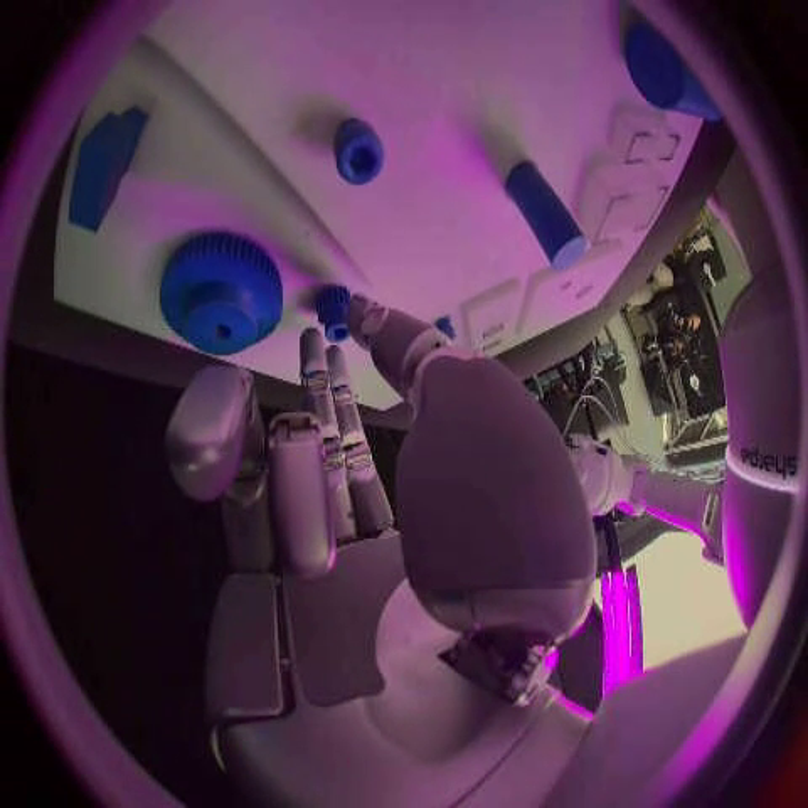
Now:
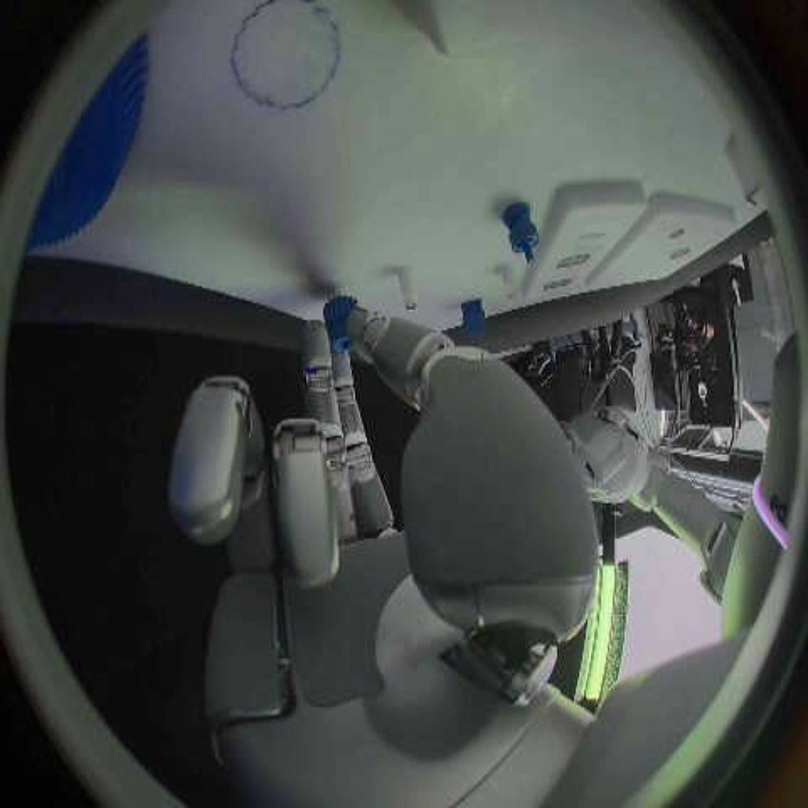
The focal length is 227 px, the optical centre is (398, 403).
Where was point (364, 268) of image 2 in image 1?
[362, 364]
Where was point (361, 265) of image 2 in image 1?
[360, 363]
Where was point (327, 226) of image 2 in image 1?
[343, 348]
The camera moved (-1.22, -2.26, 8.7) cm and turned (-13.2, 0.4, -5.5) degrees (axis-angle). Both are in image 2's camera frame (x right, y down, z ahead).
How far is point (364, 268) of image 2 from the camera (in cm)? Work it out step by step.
Same point in image 1: (362, 364)
Lens distortion: too large to triangulate
Depth ≈ 11.3 cm
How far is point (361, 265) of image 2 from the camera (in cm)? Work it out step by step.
Same point in image 1: (360, 363)
Lens distortion: too large to triangulate
Depth ≈ 10.9 cm
